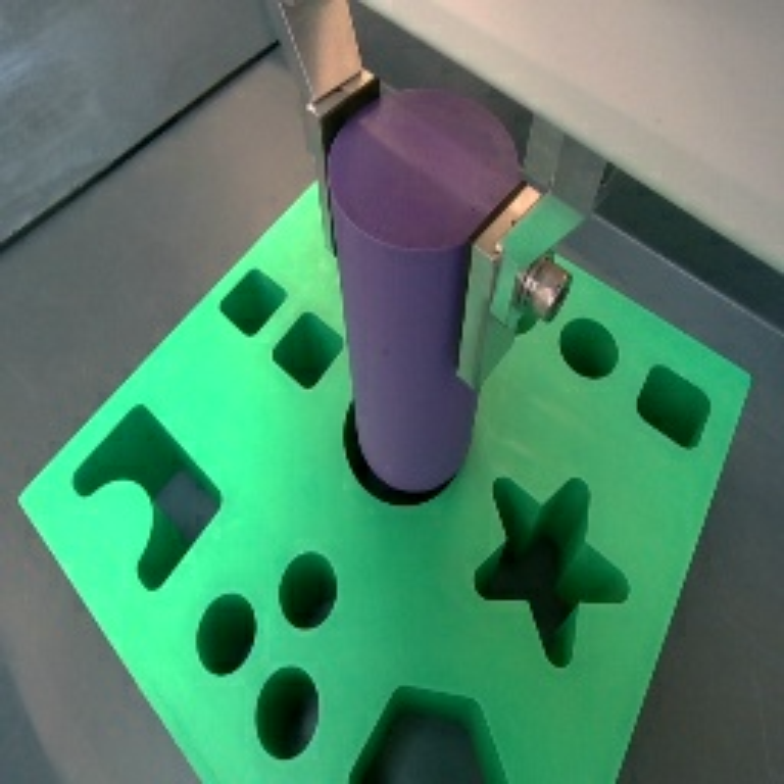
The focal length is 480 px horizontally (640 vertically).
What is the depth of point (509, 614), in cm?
17.3
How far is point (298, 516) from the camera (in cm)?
19.3
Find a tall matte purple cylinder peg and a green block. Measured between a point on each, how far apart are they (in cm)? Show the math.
Tall matte purple cylinder peg: pixel (414, 176), depth ≈ 12.4 cm
Green block: pixel (283, 623), depth ≈ 17.5 cm
Offset across the image ≈ 11.5 cm
Depth offset = 17.5 - 12.4 = 5.1 cm
Straight-line distance = sqrt(offset across the image^2 + depth offset^2) = sqrt(11.5^2 + 5.1^2) = 12.6 cm
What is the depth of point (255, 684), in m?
0.17
